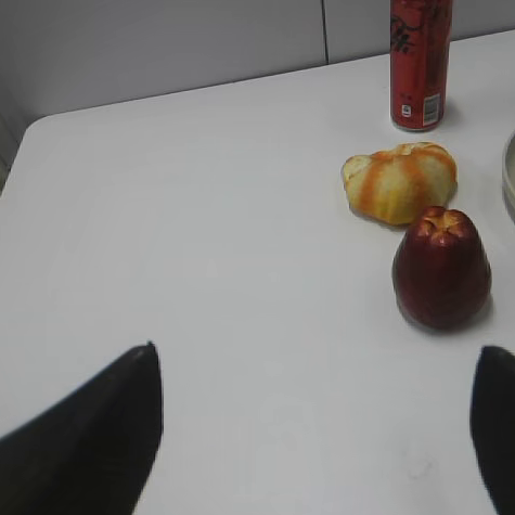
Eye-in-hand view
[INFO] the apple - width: 0.06 meters
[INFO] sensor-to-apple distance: 0.35 meters
